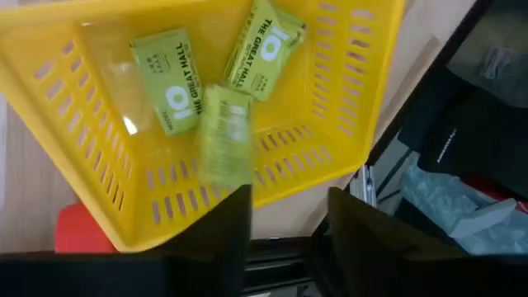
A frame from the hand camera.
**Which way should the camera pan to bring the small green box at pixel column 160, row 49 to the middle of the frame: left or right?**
Left

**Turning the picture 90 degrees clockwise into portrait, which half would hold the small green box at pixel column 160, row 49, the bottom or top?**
Top

